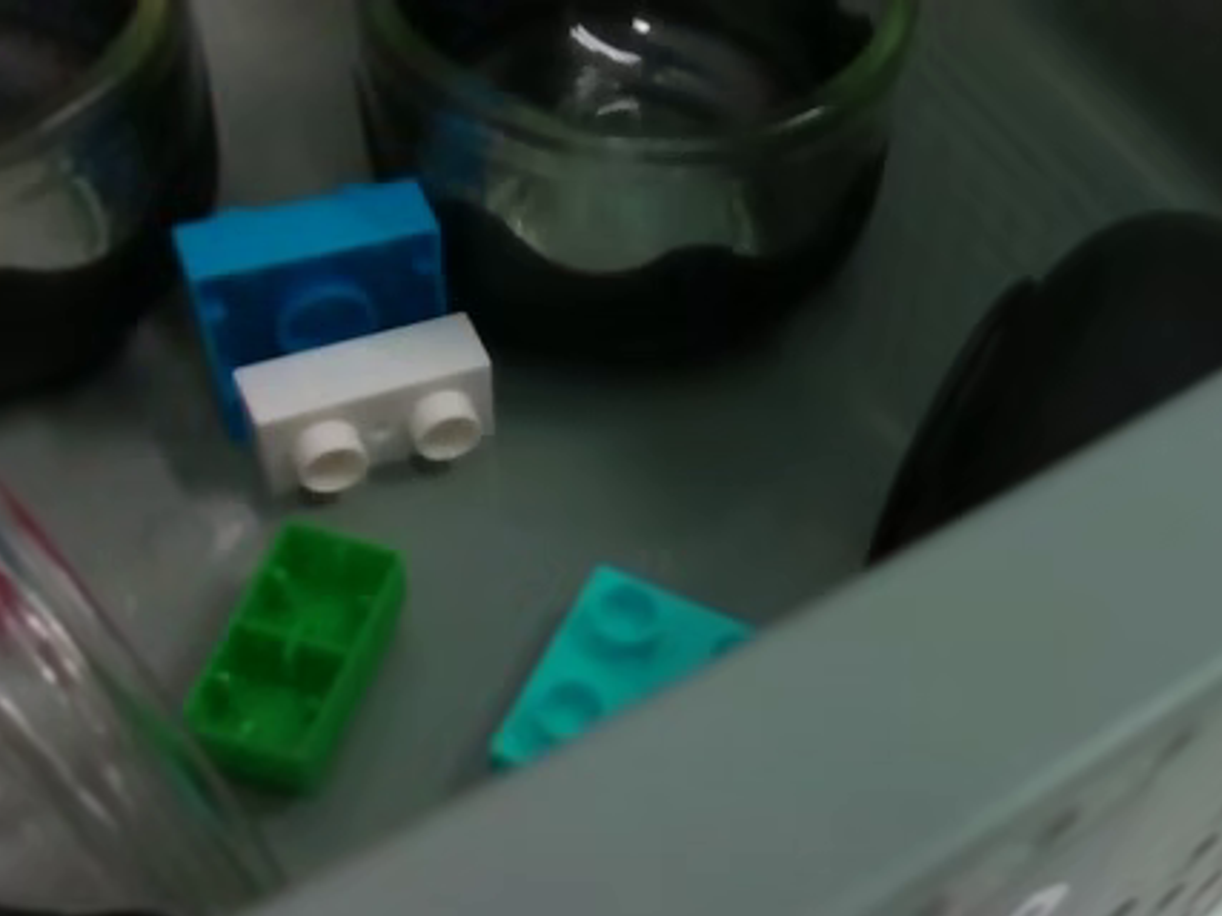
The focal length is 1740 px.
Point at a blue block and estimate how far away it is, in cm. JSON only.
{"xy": [344, 264], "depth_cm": 22.6}
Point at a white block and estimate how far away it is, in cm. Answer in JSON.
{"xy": [350, 407], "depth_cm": 23.1}
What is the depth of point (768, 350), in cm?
26.5
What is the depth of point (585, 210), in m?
0.226
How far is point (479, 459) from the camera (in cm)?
24.8
